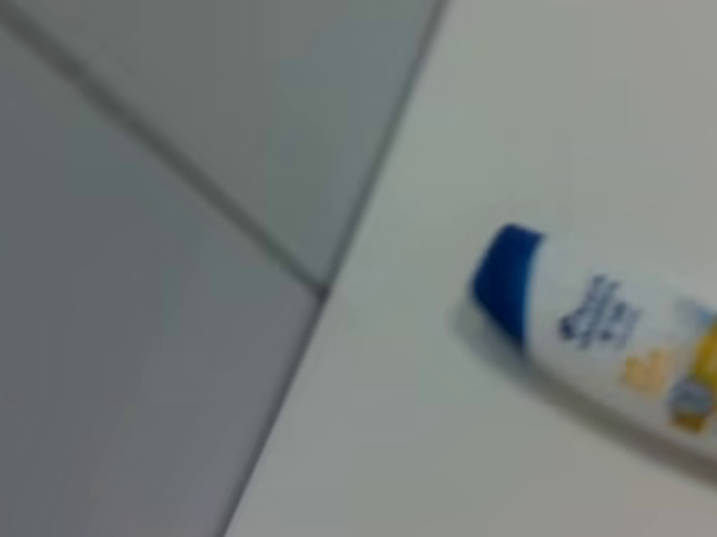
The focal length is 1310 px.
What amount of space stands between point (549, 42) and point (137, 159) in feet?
0.719

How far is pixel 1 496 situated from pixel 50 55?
15.9 centimetres

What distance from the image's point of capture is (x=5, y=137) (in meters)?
0.427

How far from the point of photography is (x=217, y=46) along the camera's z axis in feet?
1.676

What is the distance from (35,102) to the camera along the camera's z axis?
0.435 metres

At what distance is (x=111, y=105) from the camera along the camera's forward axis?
1.533 feet

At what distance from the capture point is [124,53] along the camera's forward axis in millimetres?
467

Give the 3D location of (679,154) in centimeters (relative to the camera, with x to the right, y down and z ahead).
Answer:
(13.5, -4.8, 56.8)

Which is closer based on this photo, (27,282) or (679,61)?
(27,282)

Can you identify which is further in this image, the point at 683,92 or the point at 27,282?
the point at 683,92

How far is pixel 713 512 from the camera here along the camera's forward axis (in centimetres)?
50.7

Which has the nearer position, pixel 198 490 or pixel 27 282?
pixel 27 282

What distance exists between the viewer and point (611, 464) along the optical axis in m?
0.527

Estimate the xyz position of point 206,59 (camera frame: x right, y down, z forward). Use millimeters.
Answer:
(-59, -81, 508)

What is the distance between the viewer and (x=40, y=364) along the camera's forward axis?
0.469 metres

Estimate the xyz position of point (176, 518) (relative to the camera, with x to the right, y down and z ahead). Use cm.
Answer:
(-7.9, 10.8, 56.9)

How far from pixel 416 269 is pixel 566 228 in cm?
6.7

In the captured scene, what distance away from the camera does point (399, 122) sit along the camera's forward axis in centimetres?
62.4

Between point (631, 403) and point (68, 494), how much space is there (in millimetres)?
219

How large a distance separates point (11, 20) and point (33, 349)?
119 mm

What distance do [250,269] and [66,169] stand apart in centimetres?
13.1
